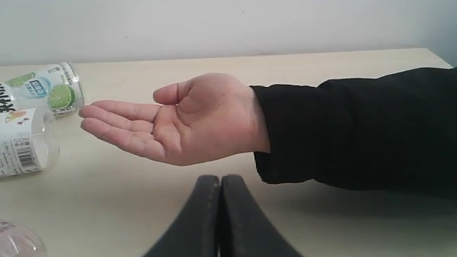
### how much further forward from the jaw tips to the black sleeve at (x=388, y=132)
I need it in centimeters. Leave out the unit.
14.9

### How far should the hand move laterally to line up with the black sleeve? I need it in centimeters.
12.4 right

